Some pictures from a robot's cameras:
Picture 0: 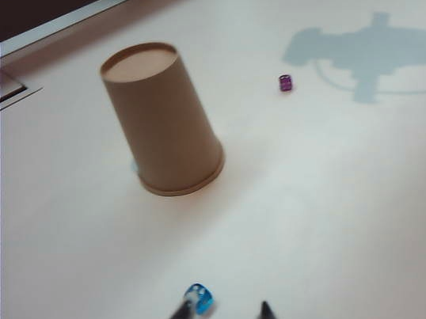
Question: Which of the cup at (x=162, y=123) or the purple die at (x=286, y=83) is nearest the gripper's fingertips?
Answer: cup

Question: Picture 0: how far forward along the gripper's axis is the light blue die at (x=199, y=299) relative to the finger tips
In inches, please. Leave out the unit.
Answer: 3.0

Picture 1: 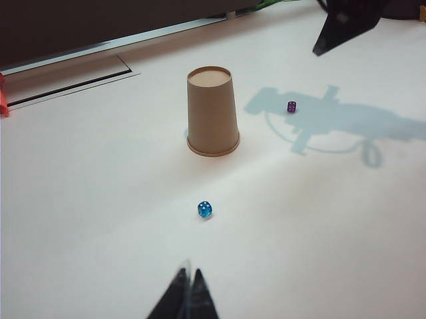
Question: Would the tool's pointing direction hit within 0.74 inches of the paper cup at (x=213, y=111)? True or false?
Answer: false

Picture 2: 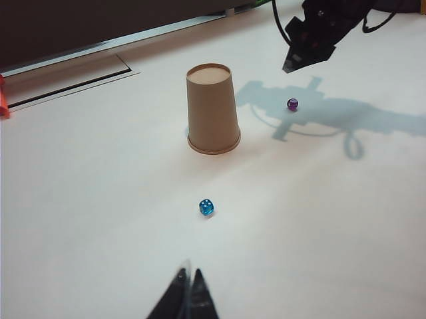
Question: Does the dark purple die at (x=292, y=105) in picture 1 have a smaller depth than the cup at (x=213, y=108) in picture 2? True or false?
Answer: false

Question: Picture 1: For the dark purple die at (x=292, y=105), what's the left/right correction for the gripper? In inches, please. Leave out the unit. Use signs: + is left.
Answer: -4.5

